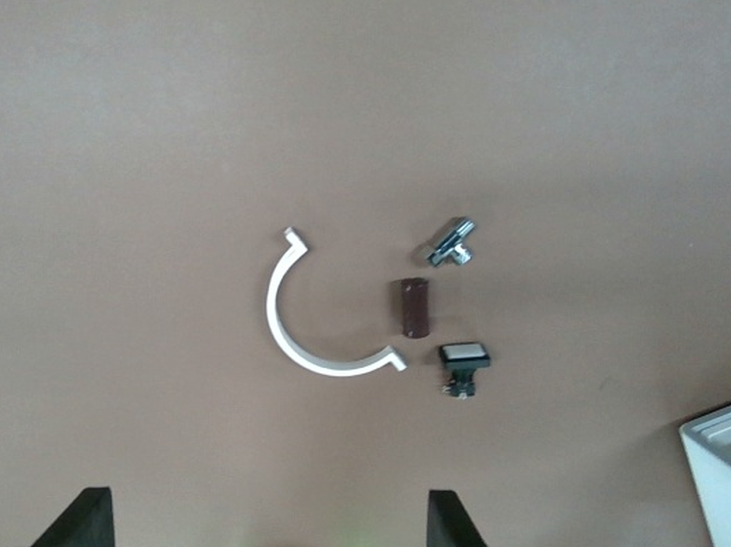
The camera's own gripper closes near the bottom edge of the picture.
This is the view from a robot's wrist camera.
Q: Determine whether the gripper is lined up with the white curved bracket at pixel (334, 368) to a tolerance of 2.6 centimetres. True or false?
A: False.
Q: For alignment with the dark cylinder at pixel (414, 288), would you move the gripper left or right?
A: right
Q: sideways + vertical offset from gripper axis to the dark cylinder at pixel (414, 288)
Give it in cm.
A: 12.6 right, 5.9 up
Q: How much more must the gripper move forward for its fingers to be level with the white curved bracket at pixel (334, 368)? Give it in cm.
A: 42.9
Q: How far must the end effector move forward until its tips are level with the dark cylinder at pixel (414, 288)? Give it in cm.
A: 40.4
